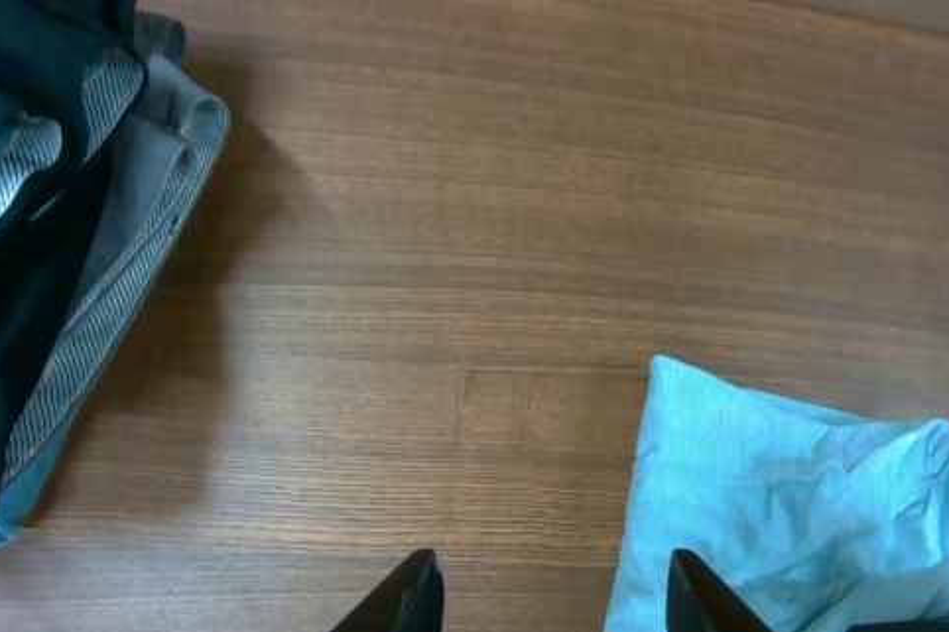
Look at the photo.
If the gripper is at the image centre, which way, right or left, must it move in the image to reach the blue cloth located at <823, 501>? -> right
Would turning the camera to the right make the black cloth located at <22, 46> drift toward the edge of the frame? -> yes
